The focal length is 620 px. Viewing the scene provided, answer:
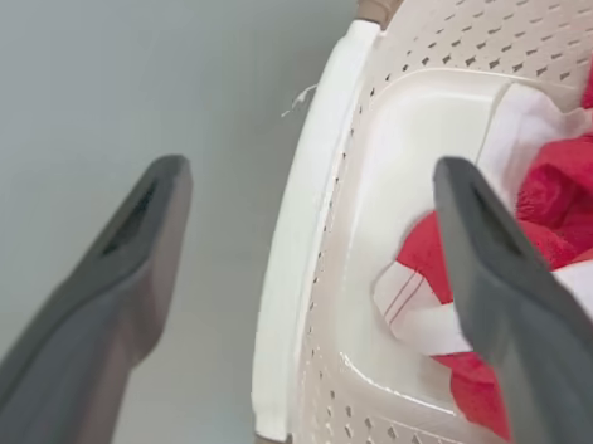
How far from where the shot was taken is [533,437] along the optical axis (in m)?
0.075

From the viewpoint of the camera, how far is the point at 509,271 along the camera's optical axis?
86 mm

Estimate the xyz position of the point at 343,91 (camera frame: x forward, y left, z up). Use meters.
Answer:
(0.156, -0.012, 0.034)

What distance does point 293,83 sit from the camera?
1.000ft

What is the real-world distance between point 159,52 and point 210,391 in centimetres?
16.8

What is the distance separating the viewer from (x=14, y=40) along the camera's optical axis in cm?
29.1

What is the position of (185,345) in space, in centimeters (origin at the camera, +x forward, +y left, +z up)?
(30.8, 5.3, -5.9)

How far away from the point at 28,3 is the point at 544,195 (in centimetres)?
25.7

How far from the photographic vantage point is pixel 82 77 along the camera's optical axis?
0.969 feet

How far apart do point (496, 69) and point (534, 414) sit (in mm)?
230

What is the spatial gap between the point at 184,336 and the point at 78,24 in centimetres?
16.2

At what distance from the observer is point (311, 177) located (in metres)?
0.157

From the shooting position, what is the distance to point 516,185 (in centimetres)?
27.4

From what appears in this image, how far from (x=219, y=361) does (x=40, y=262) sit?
0.322 ft

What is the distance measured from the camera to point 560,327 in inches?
3.03

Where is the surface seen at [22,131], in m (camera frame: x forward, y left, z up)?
(0.294, 0.133, 0.044)

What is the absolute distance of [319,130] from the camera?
15.7cm
